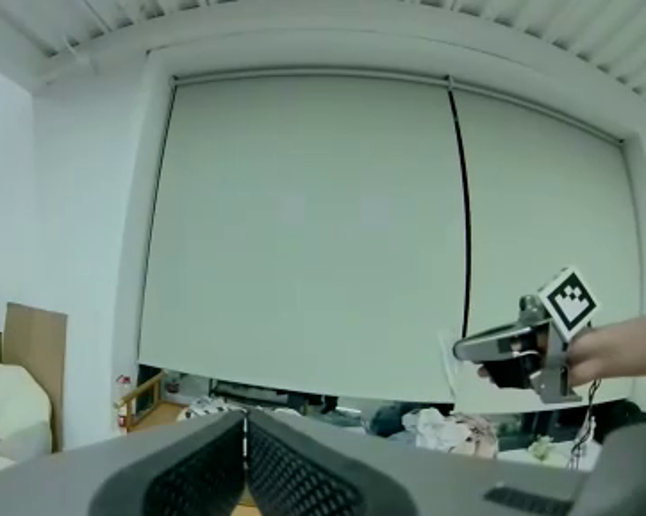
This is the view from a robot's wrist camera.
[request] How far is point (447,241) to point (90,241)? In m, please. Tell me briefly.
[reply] It's about 1.91 m.
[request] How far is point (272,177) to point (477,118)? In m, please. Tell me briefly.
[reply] It's about 1.32 m.
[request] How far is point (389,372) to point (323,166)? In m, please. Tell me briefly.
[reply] It's about 1.12 m.
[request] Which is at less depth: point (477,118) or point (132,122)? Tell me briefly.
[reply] The nearer one is point (132,122).
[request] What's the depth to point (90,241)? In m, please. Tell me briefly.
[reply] It's 1.09 m away.
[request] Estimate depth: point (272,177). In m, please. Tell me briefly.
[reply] 1.43 m or so.
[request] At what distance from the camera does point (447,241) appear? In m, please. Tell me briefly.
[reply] About 1.45 m from the camera.
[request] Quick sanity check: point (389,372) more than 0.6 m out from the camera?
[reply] yes
